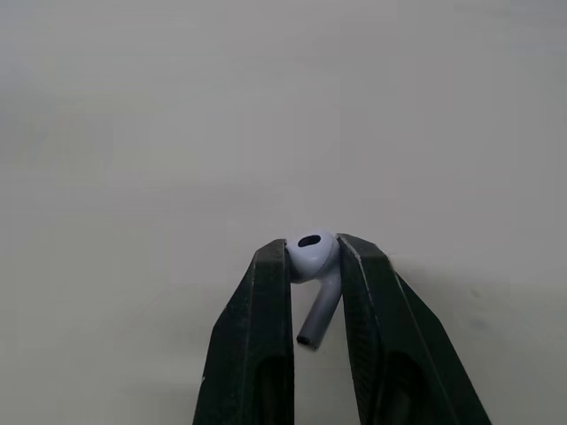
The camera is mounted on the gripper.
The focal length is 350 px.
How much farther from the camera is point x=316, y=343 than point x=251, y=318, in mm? 25 mm
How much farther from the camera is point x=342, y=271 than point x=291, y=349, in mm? 26 mm
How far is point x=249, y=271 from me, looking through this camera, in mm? 77 mm
